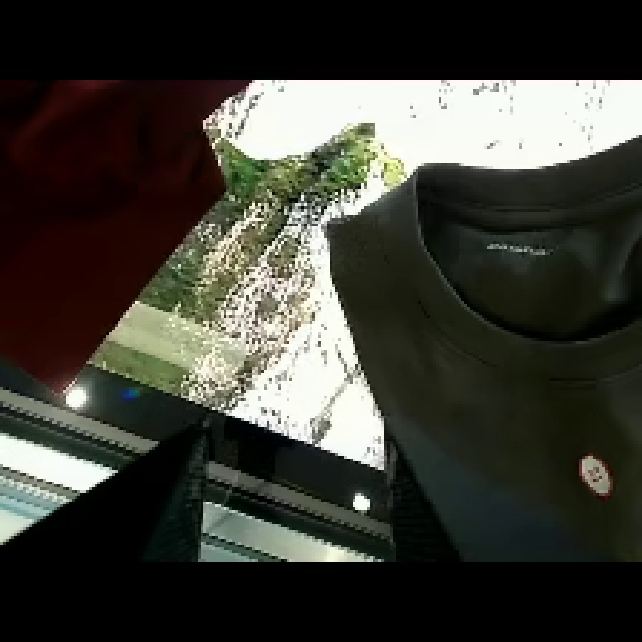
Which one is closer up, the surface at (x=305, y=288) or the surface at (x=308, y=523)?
the surface at (x=305, y=288)
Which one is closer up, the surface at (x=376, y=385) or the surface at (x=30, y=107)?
the surface at (x=30, y=107)
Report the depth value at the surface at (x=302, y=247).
approx. 0.405 m
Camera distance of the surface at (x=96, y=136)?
approx. 0.352 m
